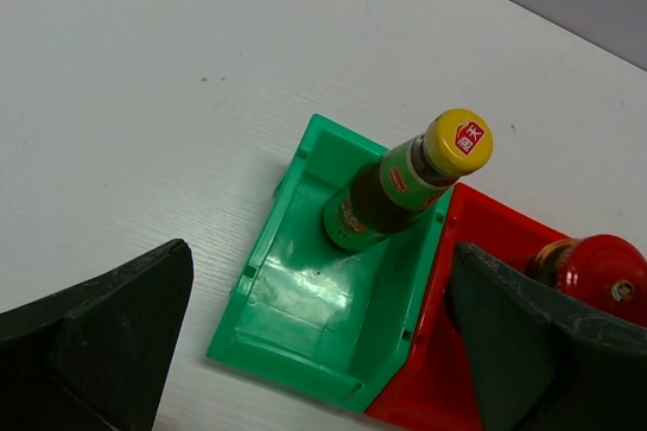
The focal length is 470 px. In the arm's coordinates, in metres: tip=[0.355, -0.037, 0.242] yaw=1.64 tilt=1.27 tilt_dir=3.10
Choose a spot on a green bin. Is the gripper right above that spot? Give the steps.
Green bin: at (304, 318)
Spot straight below the gripper: (244, 311)
Error right in the picture: about 0.055 m
Error up in the picture: about 0.004 m
Picture right, in the arm's axes = (cos(yaw), sin(yaw)) = (cos(1.64), sin(1.64)) = (-0.069, 0.998)
Picture up, in the arm's axes = (-sin(yaw), cos(yaw)) = (-0.998, -0.069)
Move = error right * picture right + error up * picture up = 0.055 * (-0.069, 0.998) + 0.004 * (-0.998, -0.069) = (-0.008, 0.055) m
New position = tip + move = (0.355, -0.037) + (-0.008, 0.055) = (0.347, 0.018) m
Length of the move = sqrt((-0.008)^2 + 0.055^2) = 0.056 m
Lined up (within 0.02 m)? 0.056 >= 0.02, so no
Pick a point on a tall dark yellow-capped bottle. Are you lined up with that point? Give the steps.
Tall dark yellow-capped bottle: at (411, 179)
Spot straight below the gripper: (244, 311)
Error right in the picture: about 0.074 m
Error up in the picture: about 0.063 m
Picture right, in the arm's axes = (cos(yaw), sin(yaw)) = (cos(1.64), sin(1.64)) = (-0.069, 0.998)
Picture up, in the arm's axes = (-sin(yaw), cos(yaw)) = (-0.998, -0.069)
Move = error right * picture right + error up * picture up = 0.074 * (-0.069, 0.998) + 0.063 * (-0.998, -0.069) = (-0.068, 0.070) m
New position = tip + move = (0.355, -0.037) + (-0.068, 0.070) = (0.287, 0.033) m
Length of the move = sqrt((-0.068)^2 + 0.070^2) = 0.098 m
Lined up (within 0.02 m)? 0.098 >= 0.02, so no
